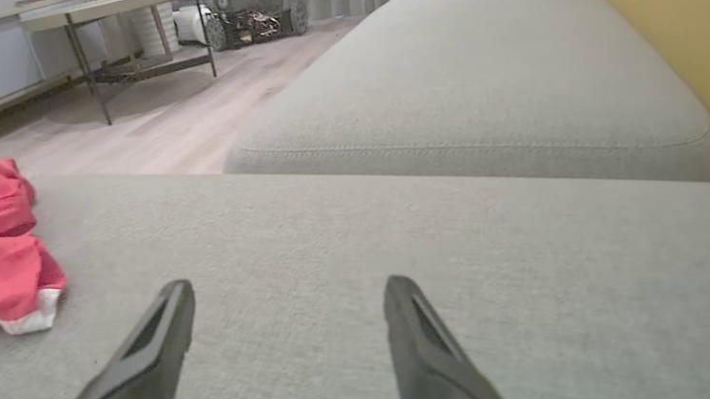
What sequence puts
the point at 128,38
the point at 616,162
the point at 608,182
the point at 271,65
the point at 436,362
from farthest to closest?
1. the point at 128,38
2. the point at 271,65
3. the point at 616,162
4. the point at 608,182
5. the point at 436,362

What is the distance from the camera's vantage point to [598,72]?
0.605m

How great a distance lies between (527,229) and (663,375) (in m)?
0.114

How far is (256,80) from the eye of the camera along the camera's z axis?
7.779 ft

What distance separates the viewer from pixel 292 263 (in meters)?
0.272

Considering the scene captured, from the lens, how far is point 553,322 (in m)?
0.215

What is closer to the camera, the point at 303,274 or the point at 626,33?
the point at 303,274

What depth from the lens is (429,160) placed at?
536 millimetres

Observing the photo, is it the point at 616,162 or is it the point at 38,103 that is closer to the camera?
the point at 616,162

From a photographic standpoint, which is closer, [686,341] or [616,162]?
[686,341]

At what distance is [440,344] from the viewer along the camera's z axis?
87 mm

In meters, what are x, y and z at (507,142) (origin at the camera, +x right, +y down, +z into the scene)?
(0.153, -0.057, 0.521)

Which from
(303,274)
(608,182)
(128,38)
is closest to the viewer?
(303,274)

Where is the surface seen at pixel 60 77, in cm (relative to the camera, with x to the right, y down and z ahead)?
(-157.3, -66.9, 240.9)

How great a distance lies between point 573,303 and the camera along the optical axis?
0.224 meters

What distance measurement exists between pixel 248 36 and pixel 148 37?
69.0 cm

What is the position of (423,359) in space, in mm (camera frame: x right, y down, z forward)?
(12, 28, 82)

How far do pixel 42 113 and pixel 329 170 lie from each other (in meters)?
2.483

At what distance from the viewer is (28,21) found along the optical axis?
2018mm

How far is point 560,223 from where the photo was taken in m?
0.292

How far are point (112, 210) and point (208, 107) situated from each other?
1762 millimetres

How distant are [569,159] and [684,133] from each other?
0.106m

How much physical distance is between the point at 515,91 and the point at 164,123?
1.666 metres
